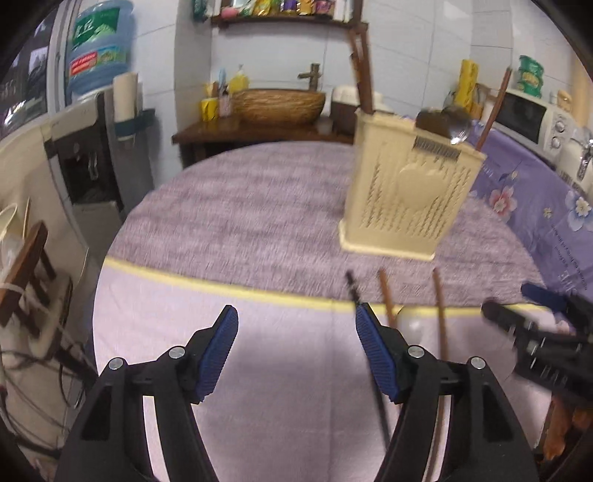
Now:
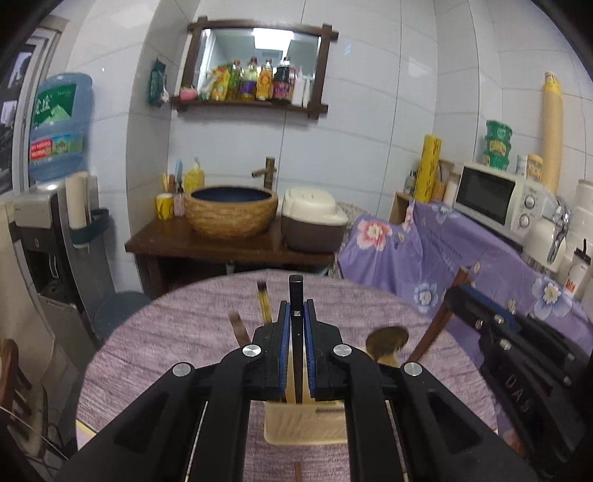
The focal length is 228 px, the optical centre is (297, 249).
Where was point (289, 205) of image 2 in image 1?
[339, 93]
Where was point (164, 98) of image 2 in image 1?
[207, 14]
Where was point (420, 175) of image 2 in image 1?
[458, 94]
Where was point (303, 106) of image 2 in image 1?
[344, 21]
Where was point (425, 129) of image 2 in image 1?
[462, 56]
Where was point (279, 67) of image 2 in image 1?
out of view
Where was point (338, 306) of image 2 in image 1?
hidden
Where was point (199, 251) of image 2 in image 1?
[250, 133]
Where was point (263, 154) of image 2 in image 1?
[307, 62]
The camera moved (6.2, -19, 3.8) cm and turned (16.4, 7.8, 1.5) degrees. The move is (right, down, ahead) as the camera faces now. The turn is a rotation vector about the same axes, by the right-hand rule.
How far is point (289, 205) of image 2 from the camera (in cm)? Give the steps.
Same point in image 1: (339, 93)
Lens distortion: too large to triangulate
Depth by eye ≈ 73.4 cm
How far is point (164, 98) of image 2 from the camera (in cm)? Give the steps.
Same point in image 1: (207, 14)
Lens distortion: too large to triangulate
Depth by eye ≈ 65.0 cm
